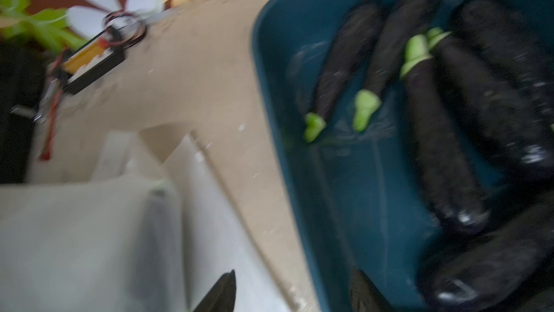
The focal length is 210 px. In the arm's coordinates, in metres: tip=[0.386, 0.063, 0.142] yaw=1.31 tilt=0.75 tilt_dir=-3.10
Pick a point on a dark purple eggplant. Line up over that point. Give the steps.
Dark purple eggplant: at (514, 139)
Spot straight below the gripper: (313, 261)
Gap right in the image ~ 0.154 m
Gap up in the image ~ 0.086 m
Image right, in the arm's axes = (cos(yaw), sin(yaw)) = (cos(1.31), sin(1.31)) = (0.258, 0.966)
Image up, in the arm's axes = (-sin(yaw), cos(yaw)) = (-0.966, 0.258)
Move = gap right * image right + gap up * image up = 0.154 * (0.258, 0.966) + 0.086 * (-0.966, 0.258) = (-0.043, 0.171) m
New position = tip + move = (0.386, 0.063) + (-0.043, 0.171) = (0.343, 0.234) m
Distance to move = sqrt((-0.043)**2 + 0.171**2) = 0.176 m
Lined up already (within 0.02 m)? 0.176 >= 0.02, so no
